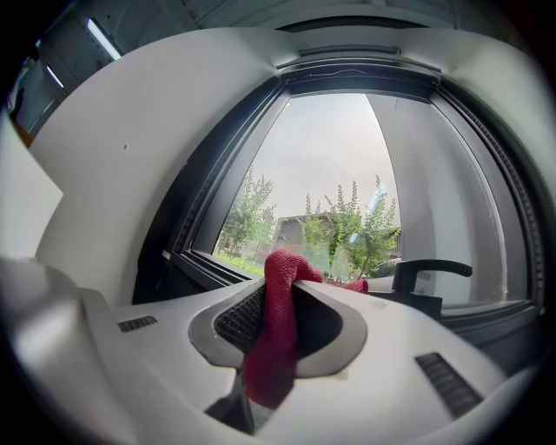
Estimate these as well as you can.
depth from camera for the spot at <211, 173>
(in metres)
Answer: About 0.227 m.
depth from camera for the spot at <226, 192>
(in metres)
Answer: About 0.271 m.
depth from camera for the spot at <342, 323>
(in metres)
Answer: About 0.045 m.
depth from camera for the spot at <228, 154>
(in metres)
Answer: About 0.259 m.
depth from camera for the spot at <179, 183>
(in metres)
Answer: About 0.206 m.
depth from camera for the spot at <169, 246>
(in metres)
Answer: About 0.180 m.
